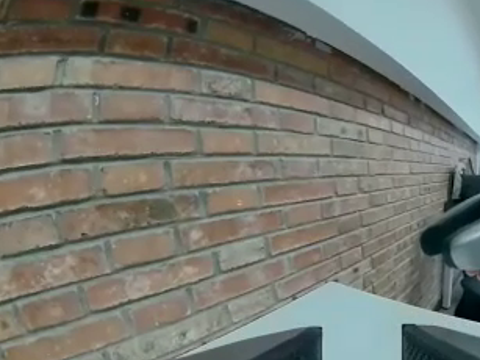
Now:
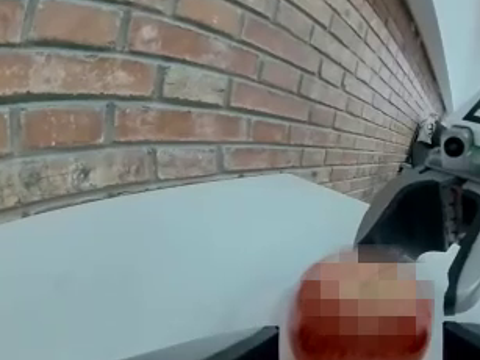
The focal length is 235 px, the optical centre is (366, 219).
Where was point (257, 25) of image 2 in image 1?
[271, 189]
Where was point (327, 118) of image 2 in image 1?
[355, 221]
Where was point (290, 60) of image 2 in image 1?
[307, 198]
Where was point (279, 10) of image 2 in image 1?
[284, 167]
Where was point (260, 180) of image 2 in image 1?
[309, 299]
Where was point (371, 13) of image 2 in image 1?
[366, 115]
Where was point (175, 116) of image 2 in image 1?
[234, 279]
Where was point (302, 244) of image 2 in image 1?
out of view
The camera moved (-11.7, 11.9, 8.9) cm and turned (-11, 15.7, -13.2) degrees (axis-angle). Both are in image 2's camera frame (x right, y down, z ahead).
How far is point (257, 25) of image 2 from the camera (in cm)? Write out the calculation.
Match in image 1: (271, 189)
Lens distortion: too large to triangulate
Depth ≈ 32.1 cm
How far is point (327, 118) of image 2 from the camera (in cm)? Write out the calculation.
Match in image 1: (355, 221)
Lens distortion: too large to triangulate
Depth ≈ 62.8 cm
